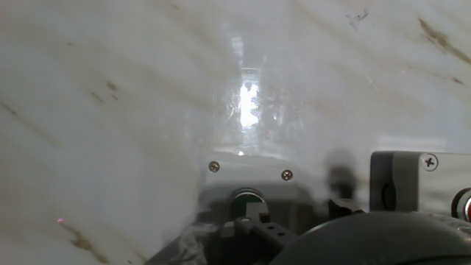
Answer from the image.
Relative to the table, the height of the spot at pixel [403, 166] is 0.06 m.
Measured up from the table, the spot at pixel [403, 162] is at 0.06 m.
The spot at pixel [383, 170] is 0.03 m above the table.
